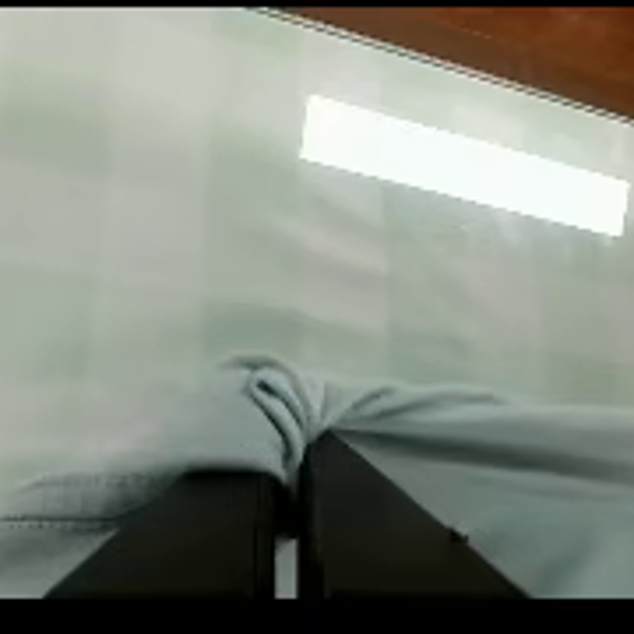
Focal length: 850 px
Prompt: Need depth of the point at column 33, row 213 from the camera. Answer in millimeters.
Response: 287 mm

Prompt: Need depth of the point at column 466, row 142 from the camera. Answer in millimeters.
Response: 379 mm

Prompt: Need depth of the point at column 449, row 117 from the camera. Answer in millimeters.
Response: 379 mm

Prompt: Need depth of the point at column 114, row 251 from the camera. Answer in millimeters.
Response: 294 mm

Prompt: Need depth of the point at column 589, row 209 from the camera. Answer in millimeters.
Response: 397 mm

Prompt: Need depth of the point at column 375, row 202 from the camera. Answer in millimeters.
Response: 348 mm

